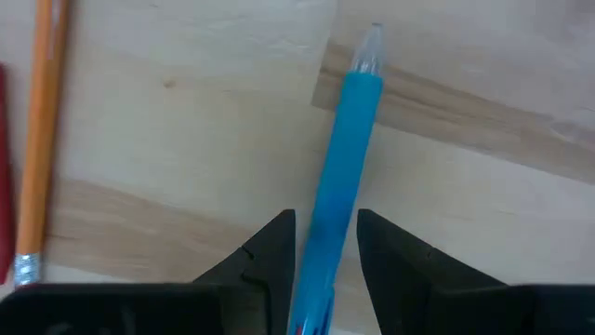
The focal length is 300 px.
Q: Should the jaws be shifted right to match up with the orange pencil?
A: No
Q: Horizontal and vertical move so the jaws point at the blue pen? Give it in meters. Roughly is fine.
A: Right: 0.00 m and up: 0.02 m
